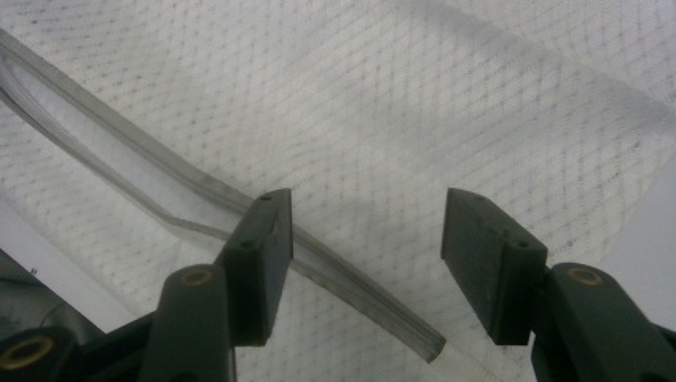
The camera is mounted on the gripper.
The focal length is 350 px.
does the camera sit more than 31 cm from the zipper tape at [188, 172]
No
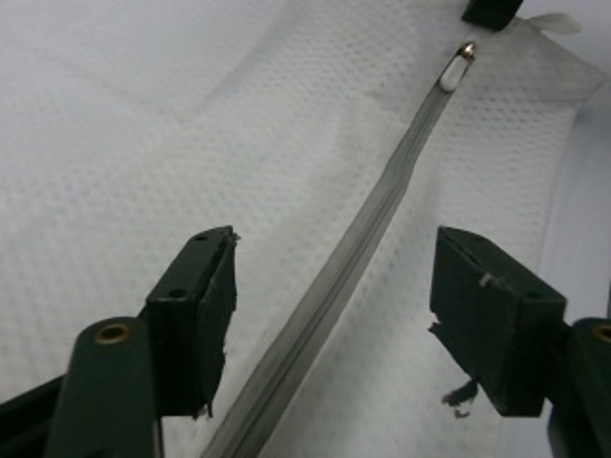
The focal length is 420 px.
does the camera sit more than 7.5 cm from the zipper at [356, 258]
Yes
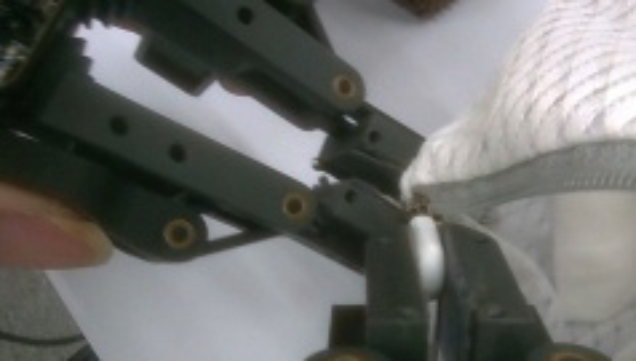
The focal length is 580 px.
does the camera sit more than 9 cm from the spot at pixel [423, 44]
Yes
